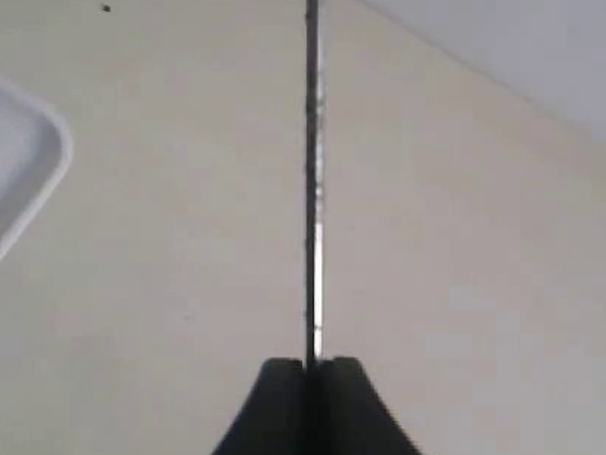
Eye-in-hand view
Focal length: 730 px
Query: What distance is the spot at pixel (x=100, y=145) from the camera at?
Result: About 40.1 cm.
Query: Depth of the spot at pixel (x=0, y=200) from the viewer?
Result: About 37.2 cm.
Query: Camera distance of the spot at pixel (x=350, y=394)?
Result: About 10.2 cm.
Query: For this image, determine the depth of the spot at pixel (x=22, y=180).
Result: About 37.9 cm.
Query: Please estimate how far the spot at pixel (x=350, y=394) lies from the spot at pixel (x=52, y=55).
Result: About 36.3 cm.
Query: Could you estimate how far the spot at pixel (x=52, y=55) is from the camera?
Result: About 41.1 cm.
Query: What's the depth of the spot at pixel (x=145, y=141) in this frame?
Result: About 41.1 cm.
